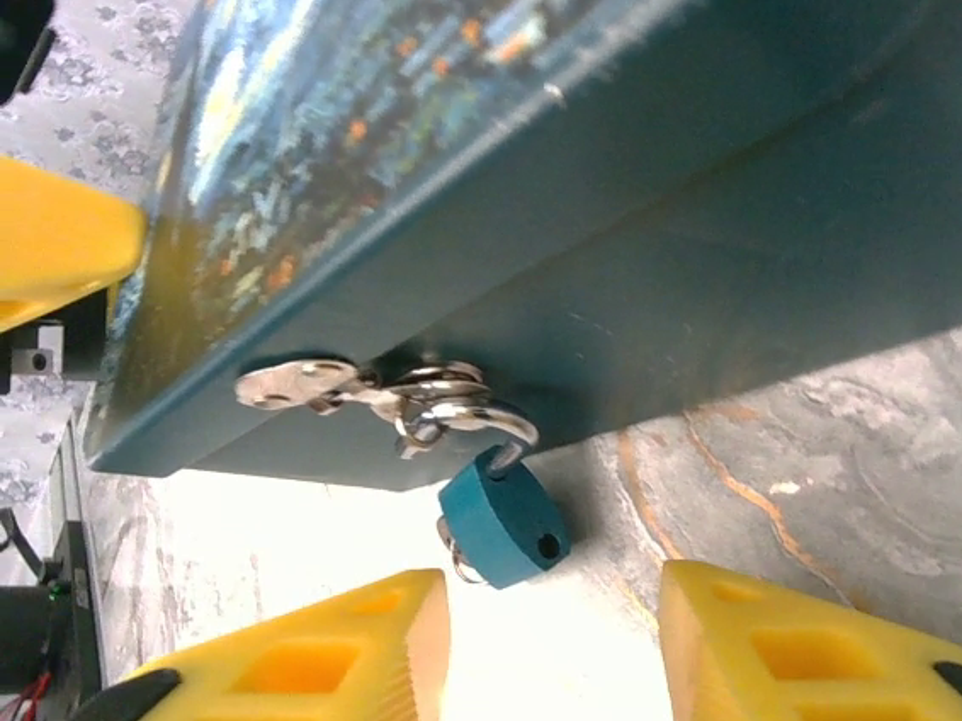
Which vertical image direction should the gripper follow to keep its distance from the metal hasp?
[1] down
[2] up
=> 1
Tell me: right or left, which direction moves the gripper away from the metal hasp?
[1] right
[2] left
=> 1
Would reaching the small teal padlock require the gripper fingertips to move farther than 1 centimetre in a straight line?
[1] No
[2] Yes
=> 2
